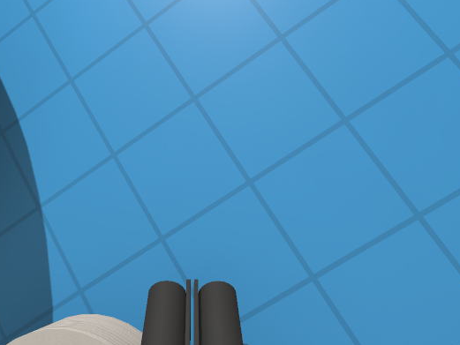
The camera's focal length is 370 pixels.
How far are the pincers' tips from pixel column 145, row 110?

0.067 m.

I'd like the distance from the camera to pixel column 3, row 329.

0.130 m.

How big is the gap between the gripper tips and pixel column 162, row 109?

0.066 m.

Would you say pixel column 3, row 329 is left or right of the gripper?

Left.

